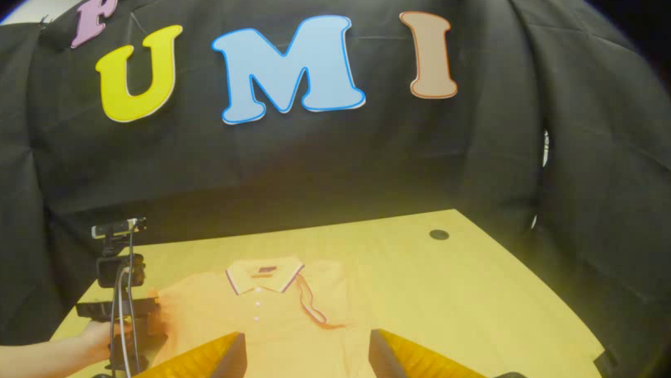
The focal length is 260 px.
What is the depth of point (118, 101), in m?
0.536
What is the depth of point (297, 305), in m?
0.464
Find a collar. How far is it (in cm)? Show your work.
Position in the image: (270, 273)
Edge pixels: (229, 278), (298, 273)
Span in the image = √((298 − 229)² + (278 − 273)²) = 69 px
Physical span ≈ 15.2 cm
Distance from the camera = focal length × physical span / span in the image = 260 × 15.2 / 69 = 57.3 cm
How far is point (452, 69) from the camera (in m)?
0.506
